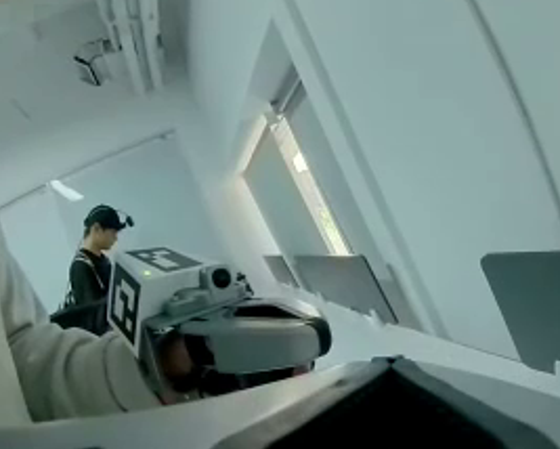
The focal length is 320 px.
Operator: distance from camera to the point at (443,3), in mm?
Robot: 389 mm
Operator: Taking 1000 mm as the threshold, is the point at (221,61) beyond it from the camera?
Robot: yes
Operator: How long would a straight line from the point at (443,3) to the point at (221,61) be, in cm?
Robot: 145.4 cm
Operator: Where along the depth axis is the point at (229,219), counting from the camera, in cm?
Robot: 277.1 cm
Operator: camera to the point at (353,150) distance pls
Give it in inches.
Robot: 31.5 in
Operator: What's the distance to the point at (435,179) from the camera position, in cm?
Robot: 58.5 cm
